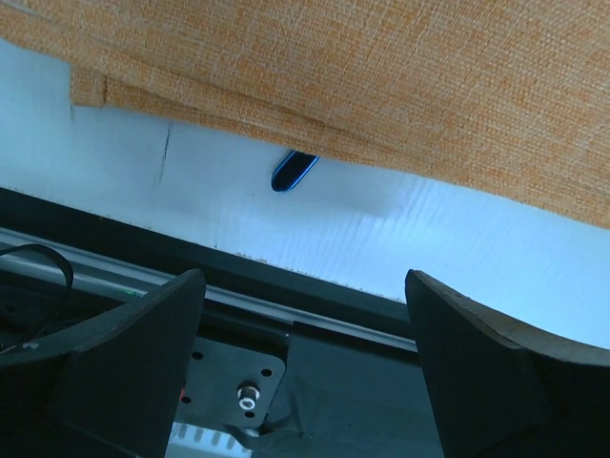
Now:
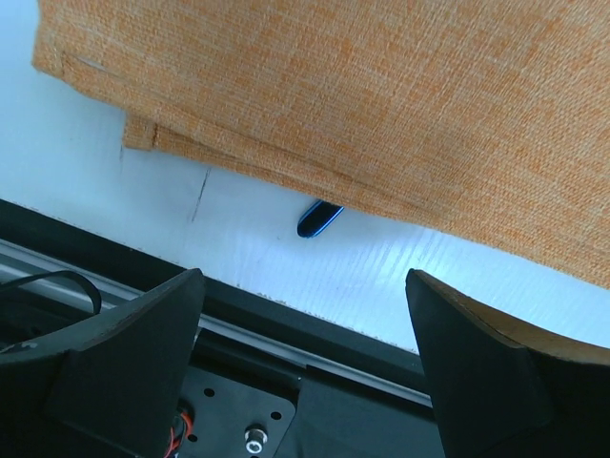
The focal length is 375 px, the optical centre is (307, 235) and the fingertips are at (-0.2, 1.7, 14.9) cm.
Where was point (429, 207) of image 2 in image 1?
[408, 150]
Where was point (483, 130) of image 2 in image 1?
[463, 60]
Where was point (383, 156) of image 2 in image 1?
[357, 97]
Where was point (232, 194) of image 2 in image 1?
[198, 150]
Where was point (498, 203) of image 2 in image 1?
[481, 141]
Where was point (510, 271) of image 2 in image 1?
[494, 212]
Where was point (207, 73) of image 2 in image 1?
[153, 12]
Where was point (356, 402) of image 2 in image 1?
[345, 353]
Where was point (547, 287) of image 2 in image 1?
[532, 226]
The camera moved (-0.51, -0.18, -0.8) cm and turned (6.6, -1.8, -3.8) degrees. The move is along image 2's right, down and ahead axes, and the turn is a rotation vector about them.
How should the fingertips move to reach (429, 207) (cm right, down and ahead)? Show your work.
Same point in image 1: (408, 150)
Lens distortion: small
Without the rotation = (408, 150) rotated by (-6.6, 1.8, 3.8) degrees = (423, 201)
Shift in x = 423 - 429 = -6 px, too small to triangulate
Depth by eye ≈ 15.6 cm
Right of the camera = (x - centre x) · depth / focal length = (429 - 307) · 15.6 / 375 = 5.1 cm
Down from the camera = (y - centre y) · depth / focal length = (207 - 235) · 15.6 / 375 = -1.2 cm
Offset = (right, down, depth) - fingertips = (5.1, -1.2, 15.6) - (-0.2, 1.7, 14.9) = (5.3, -2.9, 0.7) cm
Between the fingers? no
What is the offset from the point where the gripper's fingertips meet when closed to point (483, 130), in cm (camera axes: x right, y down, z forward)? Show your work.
Same point in image 1: (463, 60)
Lens distortion: small
Without the rotation = (463, 60) rotated by (-6.6, 1.8, 3.8) degrees = (479, 119)
Shift in y = 119 - 130 = -11 px
Pixels from centre = 119 - 235 = -116 px
Depth = (focal length · move down - pixels from centre · move ahead) / shift = (375 · (-0.18) - (-116) · (-0.8)) / (-11) = (-67.5 - 92.8) / (-11) = -160.3 / (-11) = 14.6 cm
Right of the camera = (x - centre x) · depth / focal length = (483 - 307) · 14.6 / 375 = 6.9 cm
Down from the camera = (y - centre y) · depth / focal length = (130 - 235) · 14.6 / 375 = -4.1 cm
Offset = (right, down, depth) - fingertips = (6.9, -4.1, 14.6) - (-0.2, 1.7, 14.9) = (7.1, -5.8, -0.3) cm
Between the fingers? no
